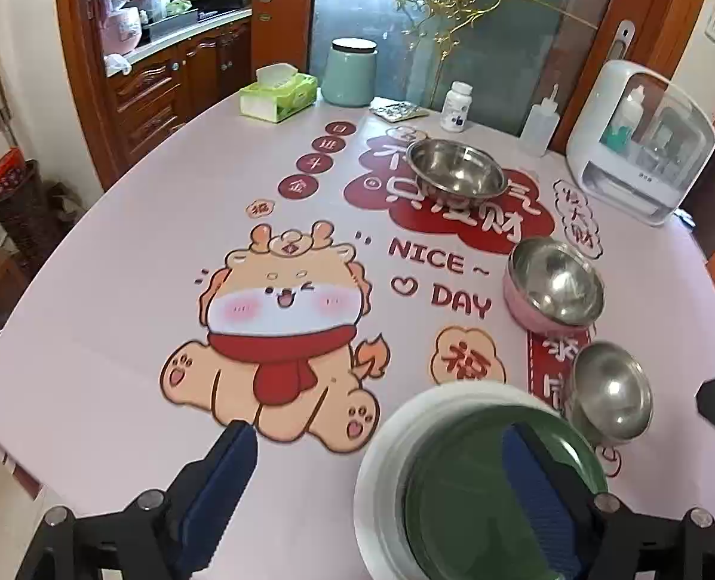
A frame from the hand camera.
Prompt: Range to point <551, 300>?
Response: 38 centimeters

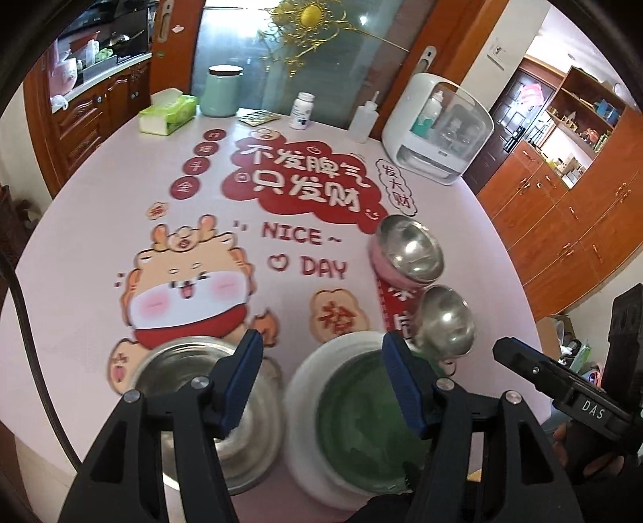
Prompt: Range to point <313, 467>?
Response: 19 centimeters

